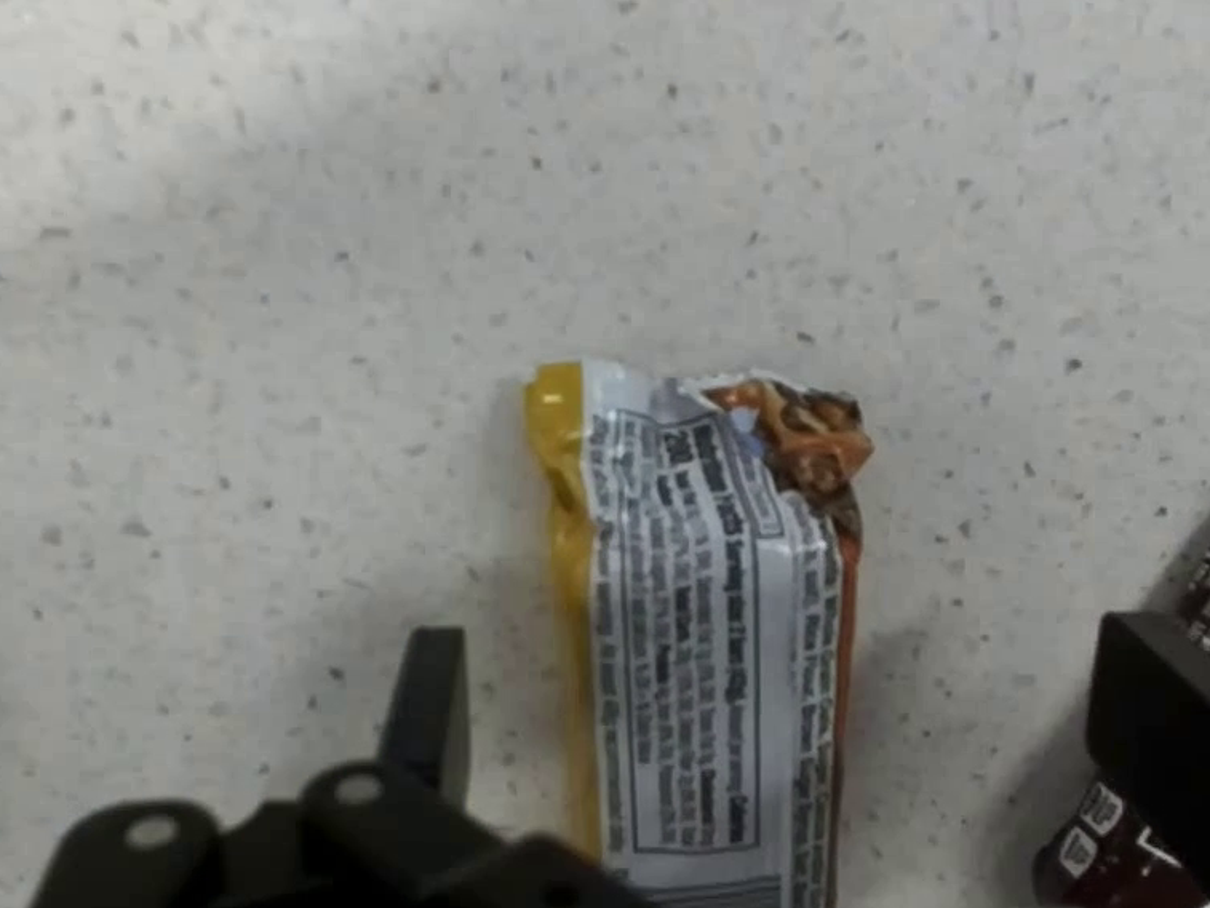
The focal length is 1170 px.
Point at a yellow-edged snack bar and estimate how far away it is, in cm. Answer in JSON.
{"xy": [720, 645], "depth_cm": 16.4}
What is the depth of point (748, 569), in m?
0.16
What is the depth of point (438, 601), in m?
0.18
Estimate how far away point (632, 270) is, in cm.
16.8
